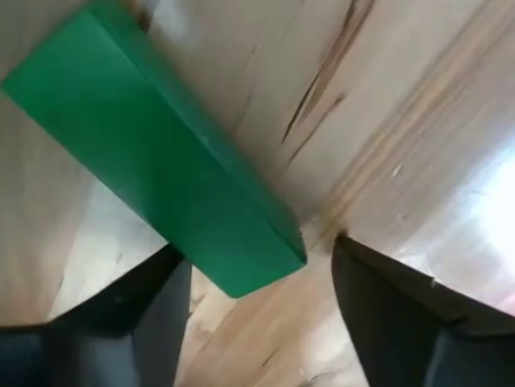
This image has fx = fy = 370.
Does the end effector need a leftward or rightward shift to align with the green block at (95,85)? Answer in a sentence.
=> Pretty sure it's left.
